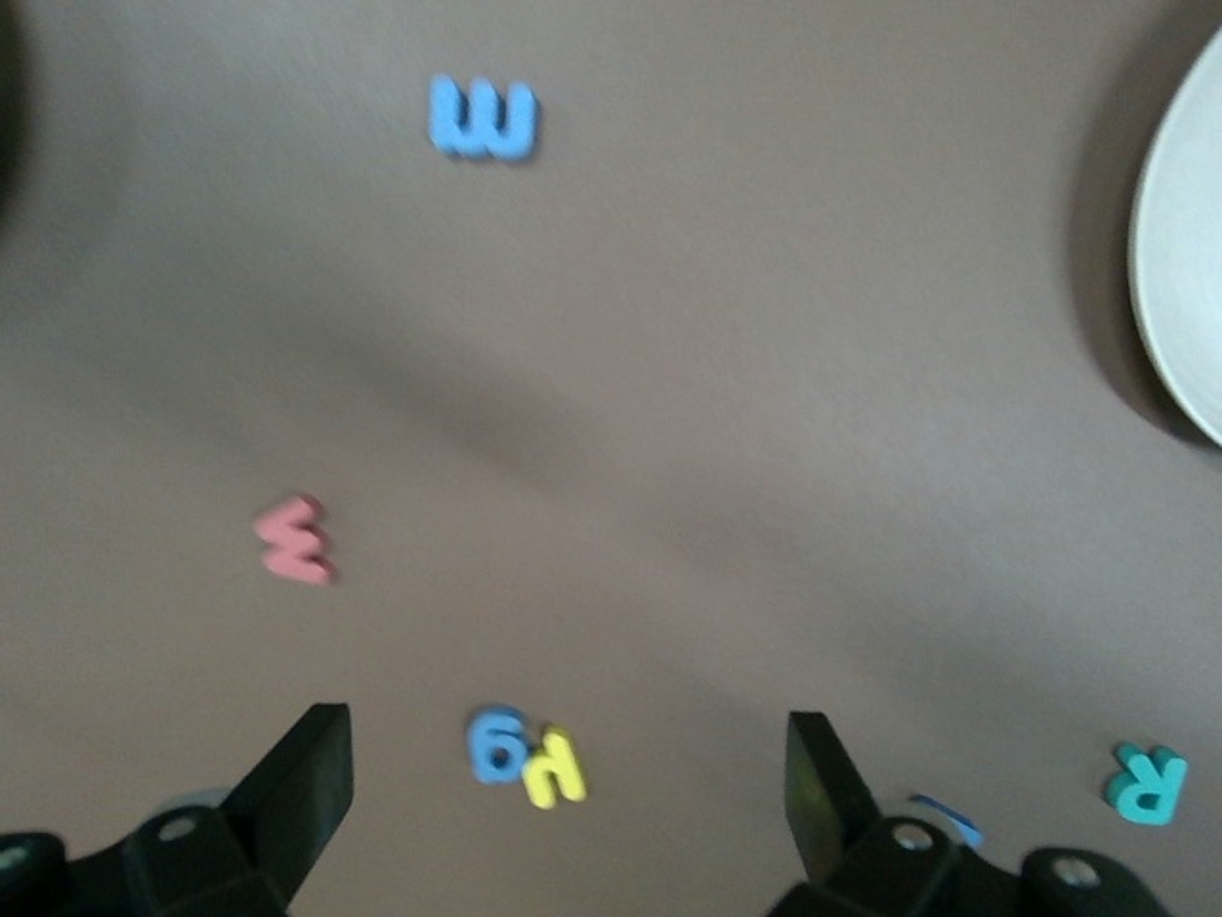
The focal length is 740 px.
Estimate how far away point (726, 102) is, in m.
0.269
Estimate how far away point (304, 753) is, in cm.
13.2
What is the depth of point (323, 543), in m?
0.305
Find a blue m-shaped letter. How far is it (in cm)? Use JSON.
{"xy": [482, 125], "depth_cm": 26.4}
